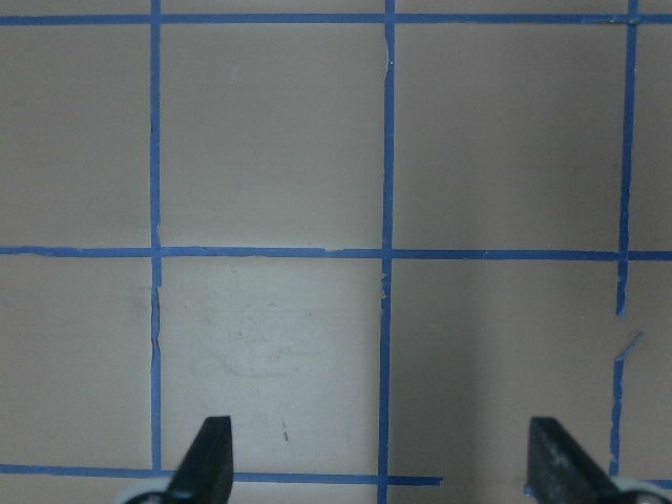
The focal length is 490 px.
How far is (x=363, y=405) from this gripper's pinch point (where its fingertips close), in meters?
0.369

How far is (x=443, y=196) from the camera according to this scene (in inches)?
19.81

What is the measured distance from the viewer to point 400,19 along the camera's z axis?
1.631 feet

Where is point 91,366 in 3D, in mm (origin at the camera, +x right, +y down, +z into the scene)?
(-267, 124, 520)

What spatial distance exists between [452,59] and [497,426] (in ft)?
1.264

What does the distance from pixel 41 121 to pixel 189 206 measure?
181 mm

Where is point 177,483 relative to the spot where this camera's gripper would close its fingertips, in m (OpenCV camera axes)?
(-0.049, -0.005, -0.049)

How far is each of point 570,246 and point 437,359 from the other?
181 mm

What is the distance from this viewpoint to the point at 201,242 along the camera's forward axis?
1.678ft

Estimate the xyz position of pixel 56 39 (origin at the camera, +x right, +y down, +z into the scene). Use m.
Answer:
(-0.298, -0.222, 0.507)

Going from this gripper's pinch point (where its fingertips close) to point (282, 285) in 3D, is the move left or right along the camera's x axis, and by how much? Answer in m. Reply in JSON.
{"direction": "left", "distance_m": 0.073}

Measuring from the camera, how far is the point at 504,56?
19.51 inches

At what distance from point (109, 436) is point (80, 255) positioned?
19.7 centimetres

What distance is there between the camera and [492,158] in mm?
500

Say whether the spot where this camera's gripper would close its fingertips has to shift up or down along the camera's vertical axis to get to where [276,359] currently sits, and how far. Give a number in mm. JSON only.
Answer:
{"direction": "down", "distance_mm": 57}

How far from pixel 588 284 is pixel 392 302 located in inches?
8.04

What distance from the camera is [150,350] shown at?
51.8 centimetres

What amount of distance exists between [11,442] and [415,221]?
499 mm

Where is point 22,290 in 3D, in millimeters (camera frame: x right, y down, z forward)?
(-341, 42, 518)

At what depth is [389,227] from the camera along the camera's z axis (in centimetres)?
50.6

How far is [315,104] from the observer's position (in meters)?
0.502

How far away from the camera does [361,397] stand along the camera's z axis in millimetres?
514
